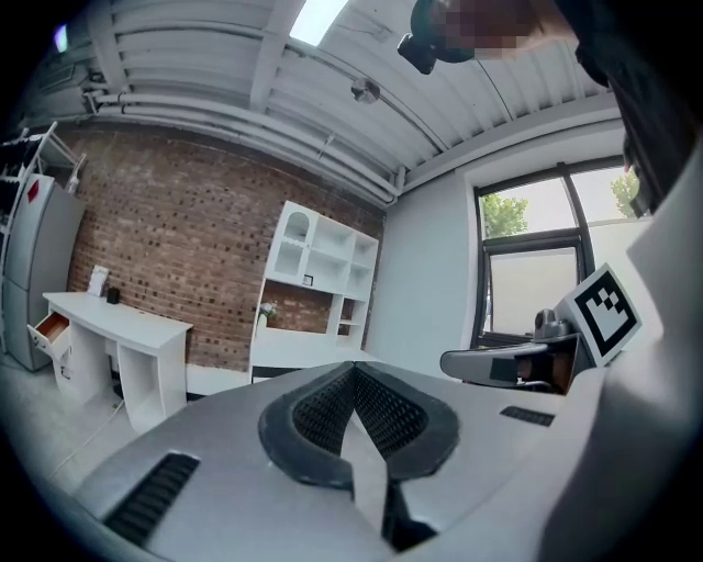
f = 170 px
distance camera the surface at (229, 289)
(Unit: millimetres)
1223 millimetres.
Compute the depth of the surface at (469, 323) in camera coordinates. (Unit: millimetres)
That's 1156 millimetres.
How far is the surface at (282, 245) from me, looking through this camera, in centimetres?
120.4 centimetres or so.
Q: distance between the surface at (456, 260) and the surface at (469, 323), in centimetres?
It's about 53.0 centimetres.
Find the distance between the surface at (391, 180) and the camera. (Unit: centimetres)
Somewhere near 188.5 centimetres.
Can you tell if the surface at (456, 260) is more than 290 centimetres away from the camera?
no
